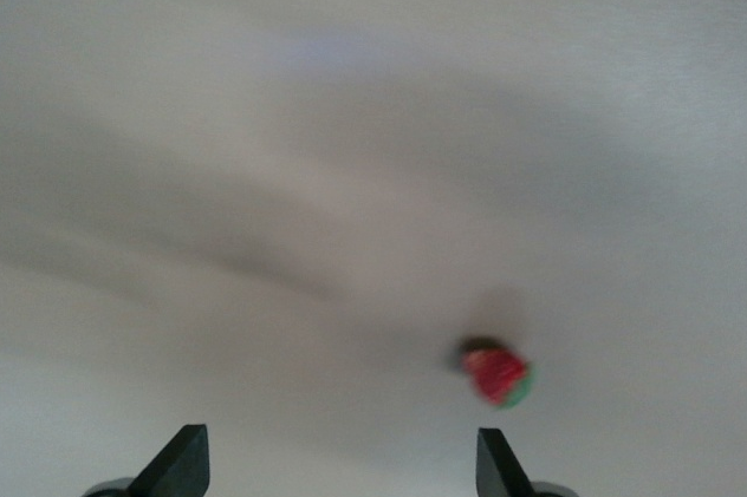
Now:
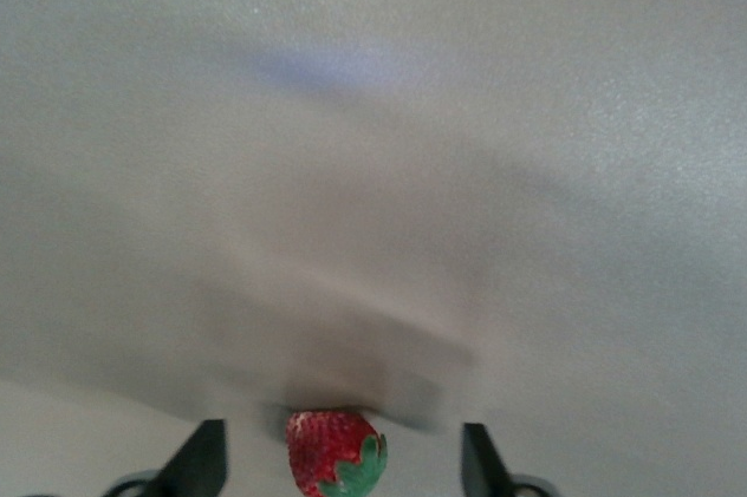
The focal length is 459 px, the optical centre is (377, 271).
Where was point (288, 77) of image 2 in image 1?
[489, 146]
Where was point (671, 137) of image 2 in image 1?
[720, 172]
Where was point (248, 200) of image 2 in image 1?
[451, 221]
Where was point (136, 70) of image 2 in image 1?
[390, 144]
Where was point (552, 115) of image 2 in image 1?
[650, 162]
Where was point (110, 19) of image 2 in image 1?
[378, 115]
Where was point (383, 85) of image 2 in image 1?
[548, 149]
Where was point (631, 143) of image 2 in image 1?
[695, 177]
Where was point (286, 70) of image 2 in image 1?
[488, 142]
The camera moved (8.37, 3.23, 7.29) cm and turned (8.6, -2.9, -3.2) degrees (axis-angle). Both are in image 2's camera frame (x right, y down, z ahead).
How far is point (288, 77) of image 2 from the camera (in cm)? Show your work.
Match in image 1: (489, 146)
Lens distortion: small
Corrected for the turn = (489, 146) rotated by (-8.6, 2.9, 3.2) degrees = (515, 223)
Parallax in x = 515 - 288 = 227 px
Pixels from centre = 515 - 377 = 138 px
Depth = (focal length * move right - pixels from centre * move ahead) / parallax = (459 * 8.37 - 138 * 7.29) / 227 = (3841.83 - 1006.02) / 227 = 2835.81 / 227 = 12.5 cm
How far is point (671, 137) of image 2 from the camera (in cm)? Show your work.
Match in image 1: (720, 172)
Lens distortion: small
Corrected for the turn = (720, 172) rotated by (-8.6, 2.9, 3.2) degrees = (754, 260)
Parallax in y = 260 - 137 = 123 px
Pixels from centre = 260 - 271 = -11 px
Depth = (focal length * move down - pixels from centre * move ahead) / parallax = (459 * 3.23 - (-11) * 7.29) / 123 = (1482.57 - (-80.19)) / 123 = 1562.76 / 123 = 12.7 cm
